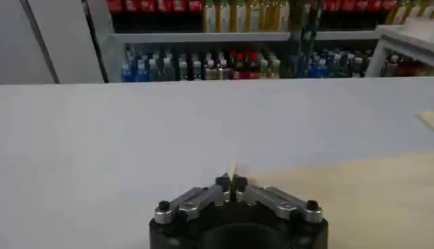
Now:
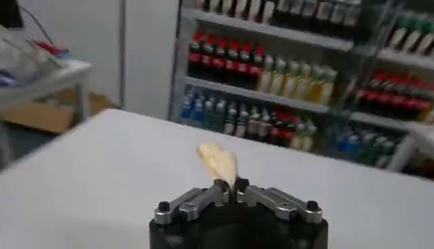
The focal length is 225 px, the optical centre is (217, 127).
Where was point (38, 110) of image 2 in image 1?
out of view
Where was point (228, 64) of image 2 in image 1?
[160, 4]
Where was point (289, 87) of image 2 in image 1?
[241, 18]
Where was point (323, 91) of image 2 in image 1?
[280, 12]
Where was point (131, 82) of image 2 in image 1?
[62, 63]
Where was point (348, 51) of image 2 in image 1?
out of view
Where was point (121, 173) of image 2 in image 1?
out of view
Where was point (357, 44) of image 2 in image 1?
out of view
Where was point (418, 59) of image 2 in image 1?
out of view
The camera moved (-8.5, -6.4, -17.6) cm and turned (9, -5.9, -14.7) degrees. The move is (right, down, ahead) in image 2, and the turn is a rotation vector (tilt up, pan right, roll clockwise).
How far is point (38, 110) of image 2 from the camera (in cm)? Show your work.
In image 1: out of view, so can't triangulate
Depth ≈ 182.2 cm
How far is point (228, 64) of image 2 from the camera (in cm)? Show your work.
In image 1: (160, 4)
Lens distortion: small
Corrected for the turn = (160, 4) rotated by (-9, 5.9, 14.7) degrees = (213, 41)
Shift in y = 41 - 64 = -23 px
Pixels from centre = 41 - 127 = -86 px
Depth = (focal length · move down - pixels from centre · move ahead) / shift = (225 · (-6.4) - (-86) · (-17.6)) / (-23) = (-1440 - 1513.6) / (-23) = -2953.6 / (-23) = 128.4 cm
